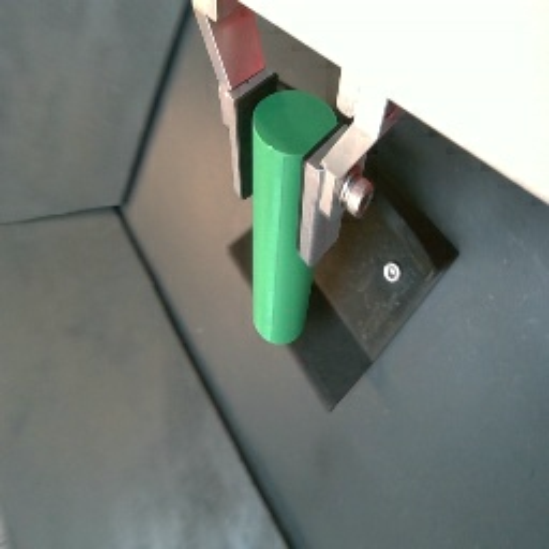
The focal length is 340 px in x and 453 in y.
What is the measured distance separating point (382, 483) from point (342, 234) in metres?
0.139

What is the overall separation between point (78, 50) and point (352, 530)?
1.354ft

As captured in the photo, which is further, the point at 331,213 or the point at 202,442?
the point at 202,442

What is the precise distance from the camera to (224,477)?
1.006 ft

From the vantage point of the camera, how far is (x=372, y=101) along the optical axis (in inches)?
3.58

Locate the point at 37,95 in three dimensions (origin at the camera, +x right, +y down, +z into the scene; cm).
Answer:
(-24.3, -14.2, 34.9)

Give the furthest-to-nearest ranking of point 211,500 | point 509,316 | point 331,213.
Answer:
point 211,500 > point 509,316 > point 331,213

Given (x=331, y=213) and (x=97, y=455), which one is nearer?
(x=331, y=213)

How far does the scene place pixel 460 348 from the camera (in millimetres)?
205

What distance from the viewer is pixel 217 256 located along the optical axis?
322mm

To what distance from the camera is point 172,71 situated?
33.8cm

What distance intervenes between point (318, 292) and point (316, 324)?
0.019 meters

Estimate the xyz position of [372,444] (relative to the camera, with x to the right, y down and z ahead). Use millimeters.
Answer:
(76, 94, 244)

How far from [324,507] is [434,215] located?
0.192m

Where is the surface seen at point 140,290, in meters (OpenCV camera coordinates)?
(-0.143, 0.014, 0.374)

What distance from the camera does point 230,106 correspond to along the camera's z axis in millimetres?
132

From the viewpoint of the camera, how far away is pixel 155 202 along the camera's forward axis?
14.65 inches

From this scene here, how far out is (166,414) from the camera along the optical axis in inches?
12.88

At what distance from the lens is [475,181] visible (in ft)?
0.637

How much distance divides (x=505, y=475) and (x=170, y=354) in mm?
287

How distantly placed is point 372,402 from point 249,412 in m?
0.121

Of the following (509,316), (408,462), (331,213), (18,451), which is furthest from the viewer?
(18,451)

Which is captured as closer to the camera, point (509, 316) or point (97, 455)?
point (509, 316)
